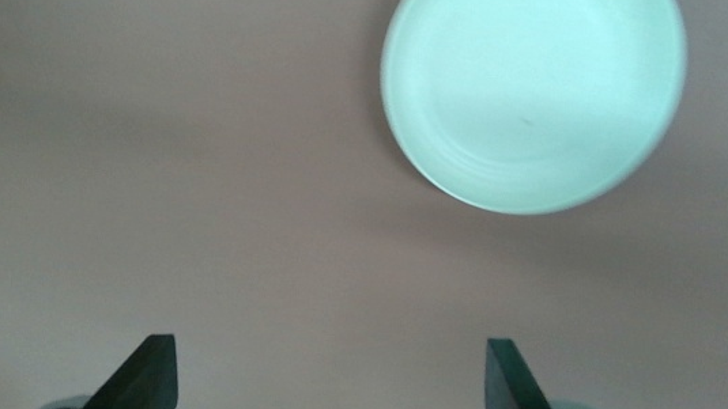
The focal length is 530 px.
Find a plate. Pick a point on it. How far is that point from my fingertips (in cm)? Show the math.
Where the fingertips would meet: at (336, 349), depth ~ 16.4 cm
Plate: at (535, 46), depth ~ 41.5 cm
Forward = object depth - fingertip depth = 41.5 - 16.4 = 25.1 cm
Right of the fingertips ~ 14.1 cm
Down from the fingertips ~ -14.8 cm
Total distance = sqrt(forward**2 + right**2 + down**2) = sqrt(25.1**2 + 14.1**2 + (-14.8)**2) = 32.4 cm
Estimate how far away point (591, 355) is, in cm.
51.2
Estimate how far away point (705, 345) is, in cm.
50.4
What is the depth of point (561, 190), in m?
0.443
